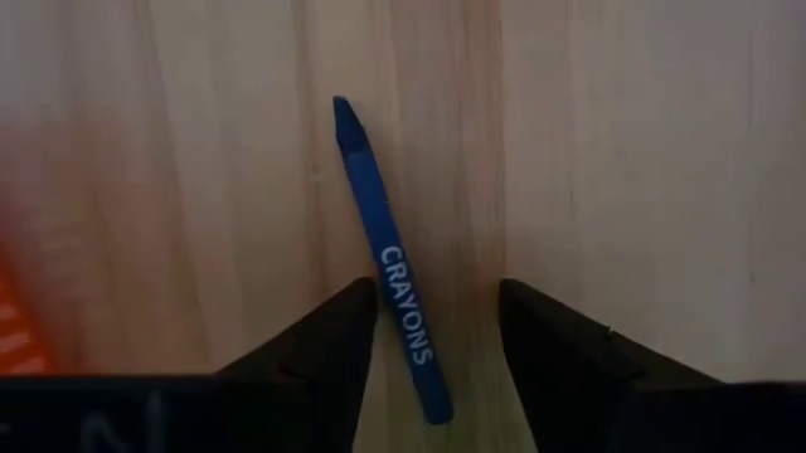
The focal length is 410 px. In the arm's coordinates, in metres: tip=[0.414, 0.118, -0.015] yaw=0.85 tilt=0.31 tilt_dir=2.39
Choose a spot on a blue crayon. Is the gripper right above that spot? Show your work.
Blue crayon: pixel (383, 257)
Where the gripper would land: (443, 301)
Gap right in the image ≈ -0.015 m
Gap up in the image ≈ 0.013 m
Image right, in the arm's axes = (cos(yaw), sin(yaw)) = (cos(0.85), sin(0.85)) = (0.660, 0.751)
Image up, in the arm's axes = (-sin(yaw), cos(yaw)) = (-0.751, 0.660)
Move = gap right · image right + gap up · image up = -0.015 · (0.660, 0.751) + 0.013 · (-0.751, 0.660) = (-0.020, -0.003) m
Goal = tip + move = (0.414, 0.118) + (-0.020, -0.003) = (0.394, 0.115) m
Distance to move = √((-0.020)² + (-0.003)²) = 0.02022 m
Lined up (within 0.02 m)? 0.02022 ≥ 0.02, so no
